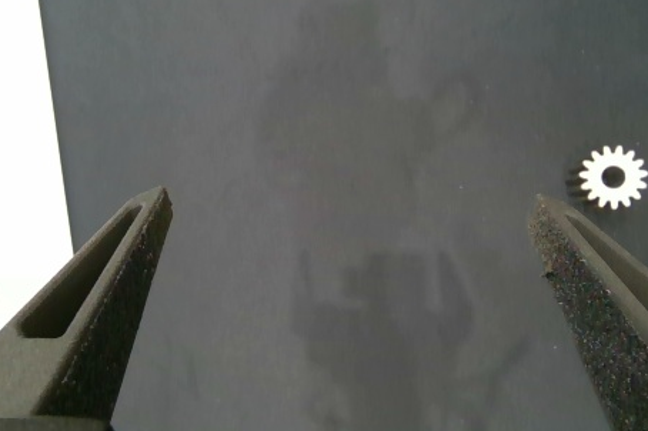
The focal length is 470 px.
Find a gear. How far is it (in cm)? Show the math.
Location: (614, 176)
Opposite edges: (581, 177), (644, 177)
Span in pixels = 644 - 581 = 63 px
Physical span ~ 4.0 cm
Depth = focal length * physical span / span in pixels = 470 * 4.0 / 63 = 29.8 cm
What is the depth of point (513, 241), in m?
0.340
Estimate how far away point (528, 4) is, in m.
0.346
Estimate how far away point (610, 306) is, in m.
0.089
